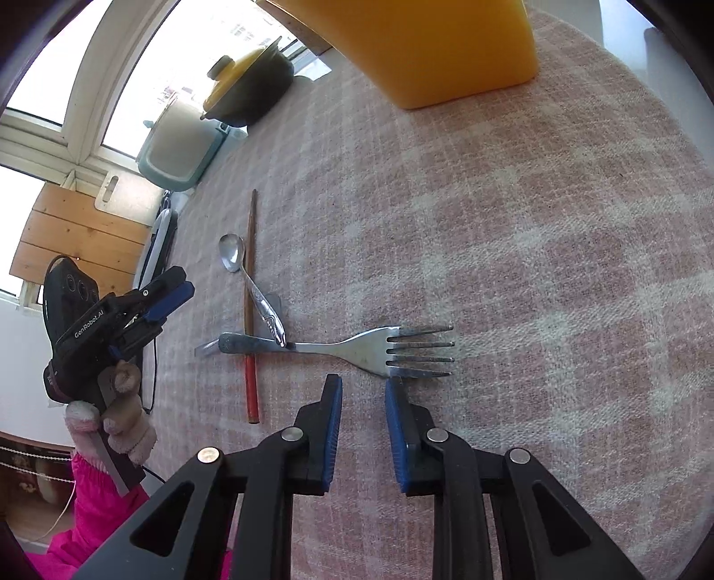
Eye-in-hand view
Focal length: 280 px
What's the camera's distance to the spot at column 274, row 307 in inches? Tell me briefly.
7.5 in from the camera.
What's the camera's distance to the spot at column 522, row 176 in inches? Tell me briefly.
4.2 in from the camera.
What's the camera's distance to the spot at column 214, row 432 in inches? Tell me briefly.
8.4 in from the camera.
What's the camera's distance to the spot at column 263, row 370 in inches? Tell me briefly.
7.2 in from the camera.
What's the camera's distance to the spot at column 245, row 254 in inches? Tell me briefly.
8.9 in from the camera.
